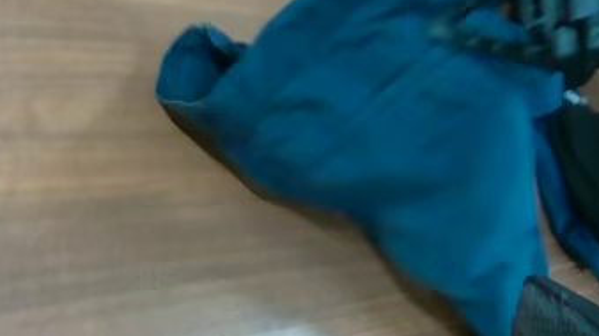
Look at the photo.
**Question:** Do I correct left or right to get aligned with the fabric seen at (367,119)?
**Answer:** Right

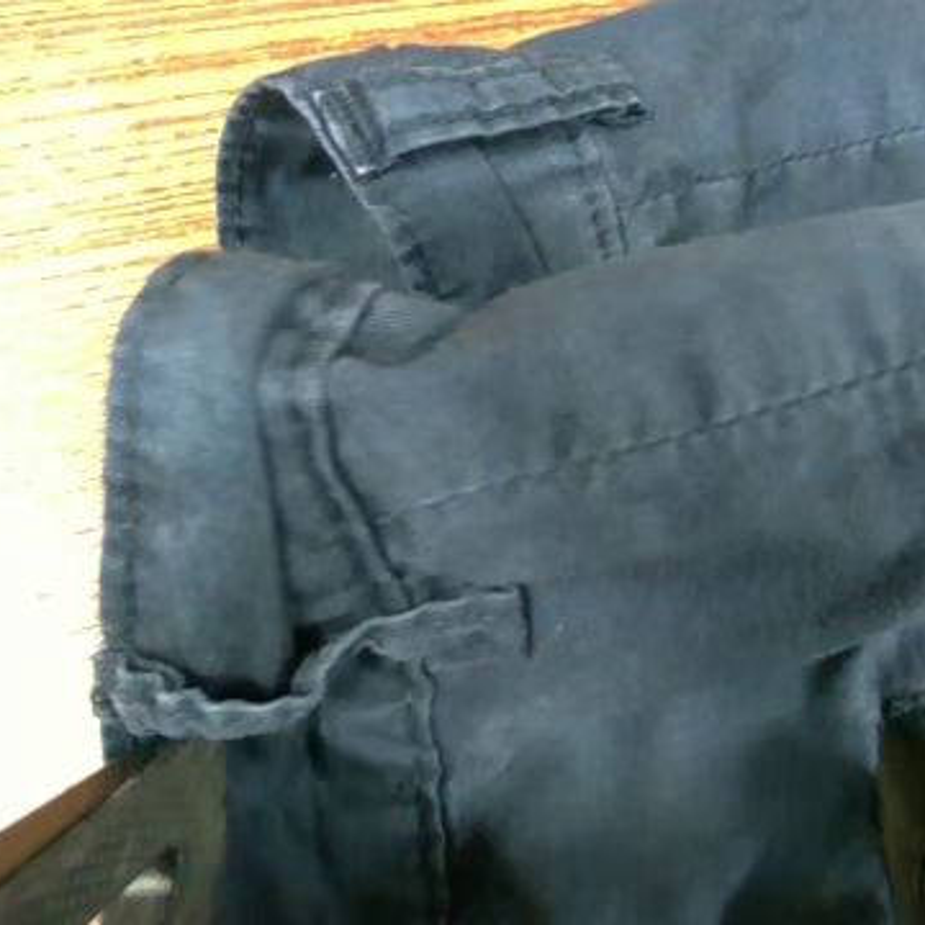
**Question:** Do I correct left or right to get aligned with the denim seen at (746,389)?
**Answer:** Right

